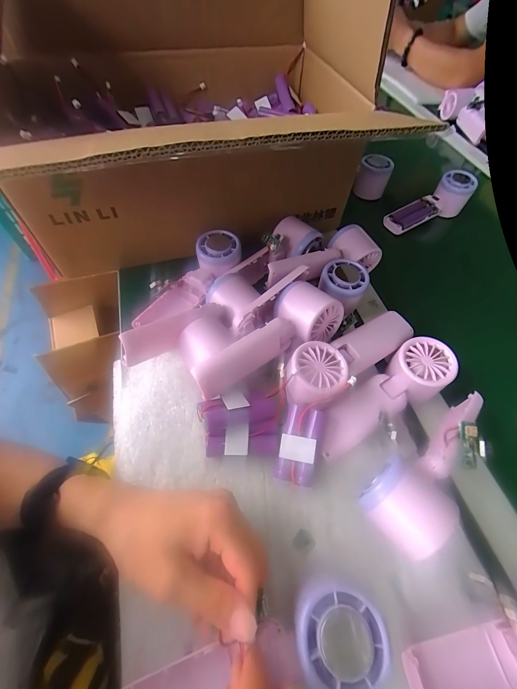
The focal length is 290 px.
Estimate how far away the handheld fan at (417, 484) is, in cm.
24.5
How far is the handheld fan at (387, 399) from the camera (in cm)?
28.4
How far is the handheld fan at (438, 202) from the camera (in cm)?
49.0
